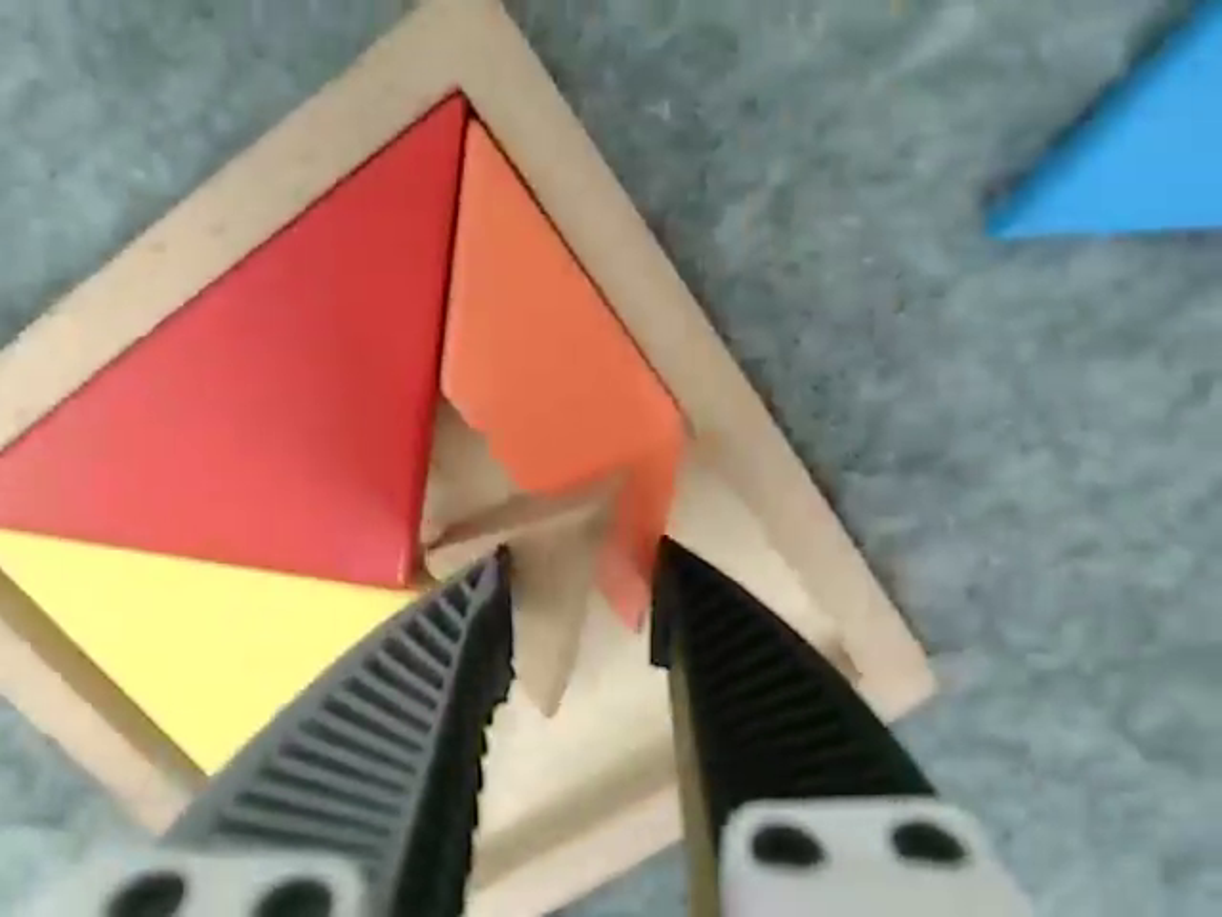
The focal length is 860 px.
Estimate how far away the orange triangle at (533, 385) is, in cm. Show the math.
Real size ≈ 2.6 cm
Endpoints: (474, 427), (621, 324)
Size in pixels = sqrt((621 - 474)^2 + (427 - 324)^2) = 179 px
Depth = focal length * real size / size in pixels = 860 * 2.6 / 179 = 12.5 cm
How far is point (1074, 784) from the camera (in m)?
0.152
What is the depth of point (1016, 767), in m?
0.150
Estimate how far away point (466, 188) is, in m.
0.112
